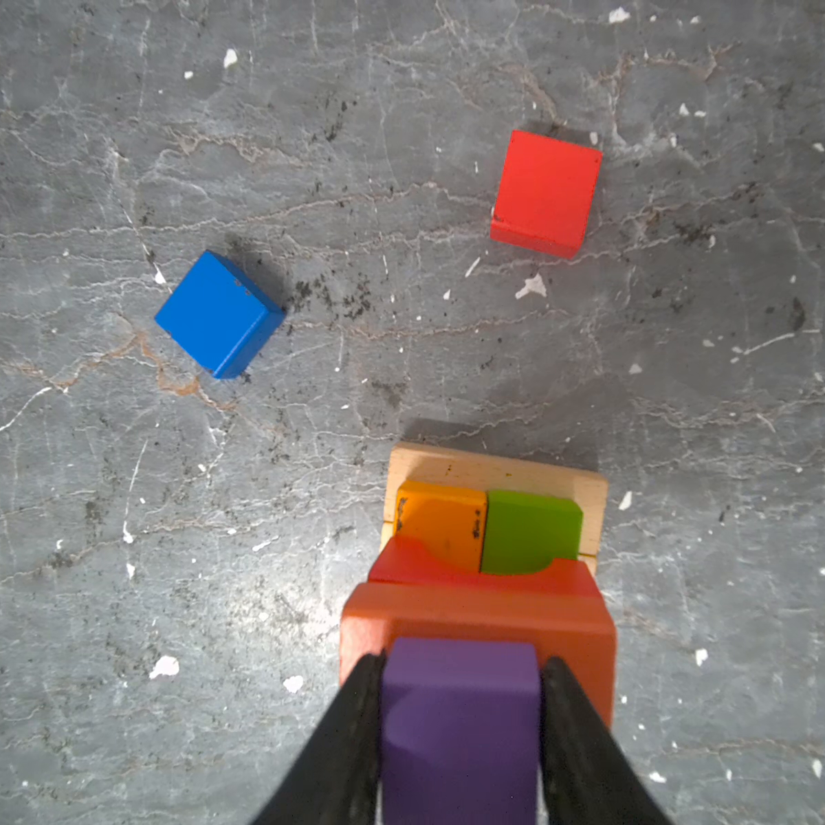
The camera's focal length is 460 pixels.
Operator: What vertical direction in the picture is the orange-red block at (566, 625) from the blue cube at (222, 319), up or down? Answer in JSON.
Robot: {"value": "down"}
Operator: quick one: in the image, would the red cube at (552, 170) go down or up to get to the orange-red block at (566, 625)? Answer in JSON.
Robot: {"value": "down"}
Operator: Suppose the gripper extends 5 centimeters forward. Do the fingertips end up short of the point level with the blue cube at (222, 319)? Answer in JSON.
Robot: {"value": true}
